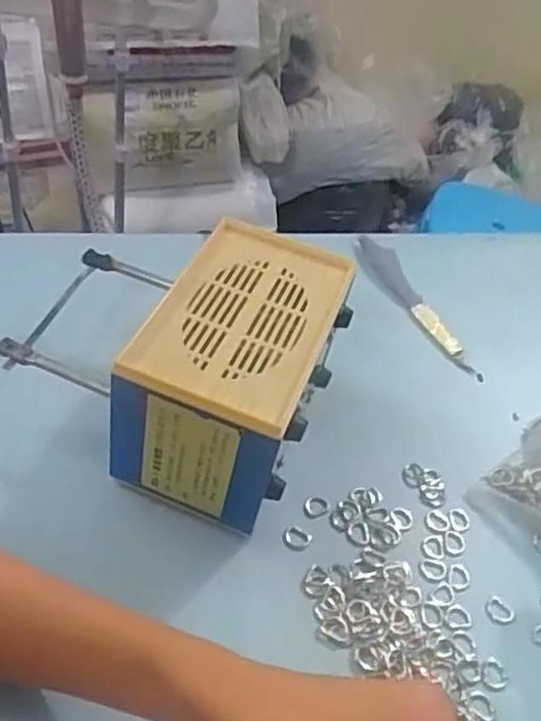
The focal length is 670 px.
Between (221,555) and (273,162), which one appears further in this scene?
(273,162)

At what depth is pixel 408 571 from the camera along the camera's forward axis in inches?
18.43

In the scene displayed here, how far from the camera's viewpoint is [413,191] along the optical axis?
1.838 metres

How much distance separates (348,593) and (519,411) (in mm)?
254

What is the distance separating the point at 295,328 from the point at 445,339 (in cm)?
24.4

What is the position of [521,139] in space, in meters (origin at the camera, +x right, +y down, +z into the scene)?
(0.688, -0.607, 1.887)

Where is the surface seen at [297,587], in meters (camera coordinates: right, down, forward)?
(0.018, 0.153, 0.448)

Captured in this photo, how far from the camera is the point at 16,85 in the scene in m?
1.301

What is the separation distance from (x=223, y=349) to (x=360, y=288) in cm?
28.1

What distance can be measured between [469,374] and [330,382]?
15.1 centimetres

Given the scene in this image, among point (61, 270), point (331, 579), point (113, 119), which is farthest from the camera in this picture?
point (113, 119)

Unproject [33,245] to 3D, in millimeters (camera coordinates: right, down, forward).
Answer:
(-236, -115, 661)

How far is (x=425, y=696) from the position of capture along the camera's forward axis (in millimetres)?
296

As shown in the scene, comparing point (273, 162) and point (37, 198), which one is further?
point (273, 162)

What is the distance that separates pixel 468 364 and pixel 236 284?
0.880 feet

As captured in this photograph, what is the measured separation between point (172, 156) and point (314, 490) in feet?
3.420

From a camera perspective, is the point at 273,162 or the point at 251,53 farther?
the point at 273,162

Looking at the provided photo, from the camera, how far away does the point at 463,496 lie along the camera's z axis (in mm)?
523

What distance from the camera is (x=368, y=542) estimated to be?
0.480 meters

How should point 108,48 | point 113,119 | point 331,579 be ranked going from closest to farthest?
point 331,579
point 108,48
point 113,119

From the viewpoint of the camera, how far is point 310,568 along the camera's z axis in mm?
459

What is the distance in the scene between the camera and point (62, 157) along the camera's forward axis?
1.354 m

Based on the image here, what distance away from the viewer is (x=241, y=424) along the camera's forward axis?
38.2 centimetres
